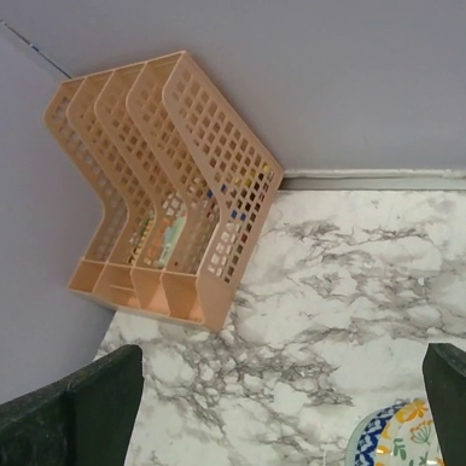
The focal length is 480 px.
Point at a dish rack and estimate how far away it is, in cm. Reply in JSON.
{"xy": [186, 181], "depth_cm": 78.2}
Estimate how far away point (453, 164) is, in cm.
68.6
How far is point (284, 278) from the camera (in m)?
0.756
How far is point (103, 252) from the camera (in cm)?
90.8
